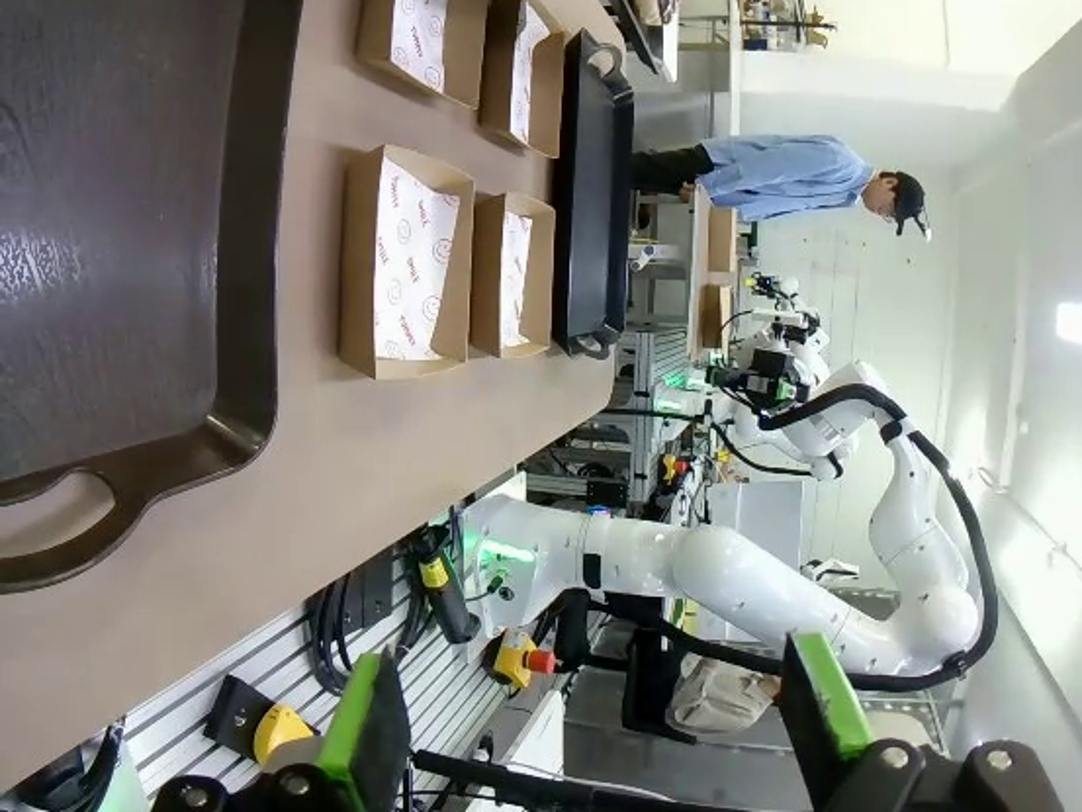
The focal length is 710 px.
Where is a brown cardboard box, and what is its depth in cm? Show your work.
Location: (537, 270)
Endpoints: (509, 357), (515, 195)
Apparent size = sqrt((515 - 509)^2 + (357 - 195)^2) = 162 px
Physical size: about 15.6 cm
Depth = focal length * physical size / apparent size = 710 * 15.6 / 162 = 68.4 cm
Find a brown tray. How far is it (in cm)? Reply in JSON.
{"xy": [145, 47], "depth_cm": 22.8}
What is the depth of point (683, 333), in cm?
277.5
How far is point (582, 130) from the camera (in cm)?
79.3
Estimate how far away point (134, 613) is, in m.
0.262
